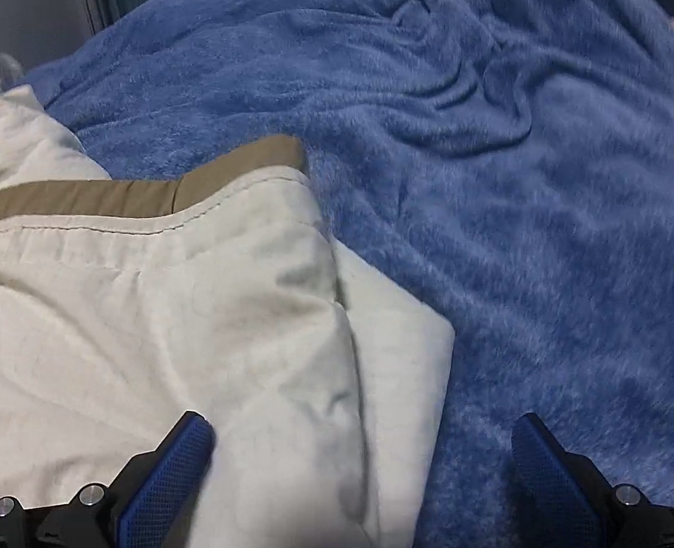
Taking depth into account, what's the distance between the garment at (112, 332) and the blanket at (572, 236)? around 23 centimetres
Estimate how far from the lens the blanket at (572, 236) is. around 18 centimetres
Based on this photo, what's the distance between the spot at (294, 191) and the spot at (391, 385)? around 8 centimetres
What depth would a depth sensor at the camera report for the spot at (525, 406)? around 14 centimetres
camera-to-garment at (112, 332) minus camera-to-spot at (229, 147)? around -12 centimetres
